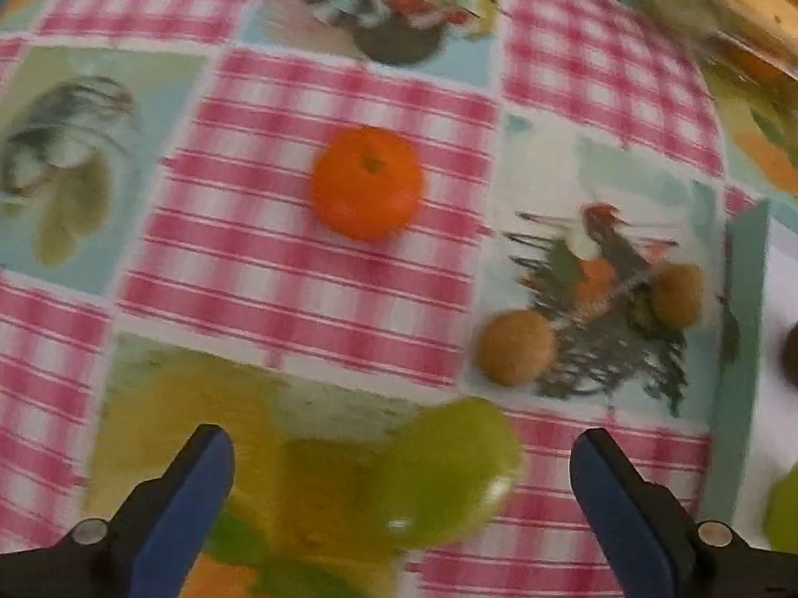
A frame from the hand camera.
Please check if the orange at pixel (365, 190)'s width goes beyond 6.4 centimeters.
No
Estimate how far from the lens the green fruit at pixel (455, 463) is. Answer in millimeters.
127 millimeters
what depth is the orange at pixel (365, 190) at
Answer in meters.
0.152 meters
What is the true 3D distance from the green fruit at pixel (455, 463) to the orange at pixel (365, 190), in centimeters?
8.5 centimeters
